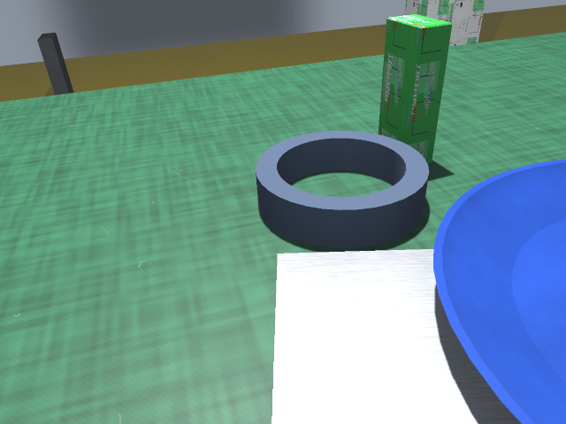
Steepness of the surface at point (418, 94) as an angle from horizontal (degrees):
89
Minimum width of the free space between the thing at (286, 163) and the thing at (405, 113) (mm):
9
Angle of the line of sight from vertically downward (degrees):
57
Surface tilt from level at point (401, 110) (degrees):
90
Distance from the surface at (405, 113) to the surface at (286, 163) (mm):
84
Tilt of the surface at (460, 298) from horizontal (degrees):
29
